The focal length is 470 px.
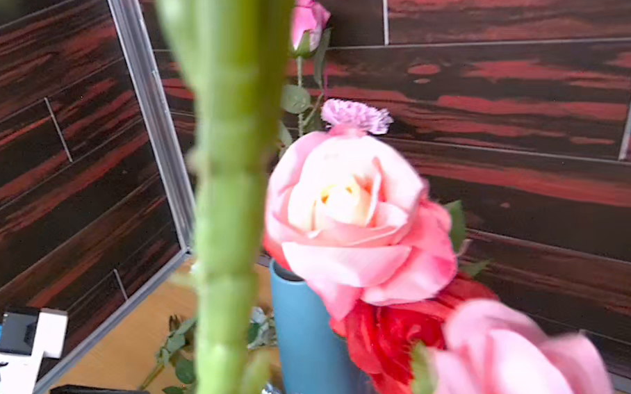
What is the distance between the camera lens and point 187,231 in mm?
975

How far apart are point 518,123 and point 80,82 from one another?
632 mm

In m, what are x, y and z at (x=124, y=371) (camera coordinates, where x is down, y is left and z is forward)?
(0.264, 0.307, 0.693)

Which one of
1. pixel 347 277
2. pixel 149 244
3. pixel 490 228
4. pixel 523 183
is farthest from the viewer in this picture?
pixel 149 244

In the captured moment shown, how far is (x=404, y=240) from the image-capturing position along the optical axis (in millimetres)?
223

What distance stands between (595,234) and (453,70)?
0.730 feet

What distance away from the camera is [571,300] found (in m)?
0.640

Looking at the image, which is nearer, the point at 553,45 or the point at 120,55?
the point at 553,45

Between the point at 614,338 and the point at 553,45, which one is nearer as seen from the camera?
the point at 553,45

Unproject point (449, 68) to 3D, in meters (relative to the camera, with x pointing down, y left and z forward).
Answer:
(-0.130, -0.137, 0.570)

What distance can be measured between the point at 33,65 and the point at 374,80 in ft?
1.663

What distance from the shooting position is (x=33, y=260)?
0.697 meters

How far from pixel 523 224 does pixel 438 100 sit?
170mm

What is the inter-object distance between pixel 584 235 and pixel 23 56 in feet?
2.507

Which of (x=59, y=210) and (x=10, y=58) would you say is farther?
(x=59, y=210)

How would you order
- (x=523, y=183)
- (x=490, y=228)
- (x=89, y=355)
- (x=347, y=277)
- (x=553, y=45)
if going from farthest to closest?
(x=89, y=355) > (x=490, y=228) > (x=523, y=183) > (x=553, y=45) > (x=347, y=277)

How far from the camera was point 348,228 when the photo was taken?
0.219 m

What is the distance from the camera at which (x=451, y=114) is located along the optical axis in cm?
59.5

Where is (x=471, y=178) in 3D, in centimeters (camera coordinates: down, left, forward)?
(-1.8, -17.6, 62.6)

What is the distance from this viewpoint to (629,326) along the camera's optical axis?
620 mm

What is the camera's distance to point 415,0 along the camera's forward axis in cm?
55.0

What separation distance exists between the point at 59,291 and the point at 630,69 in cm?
81.1

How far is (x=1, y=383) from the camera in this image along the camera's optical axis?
301 millimetres
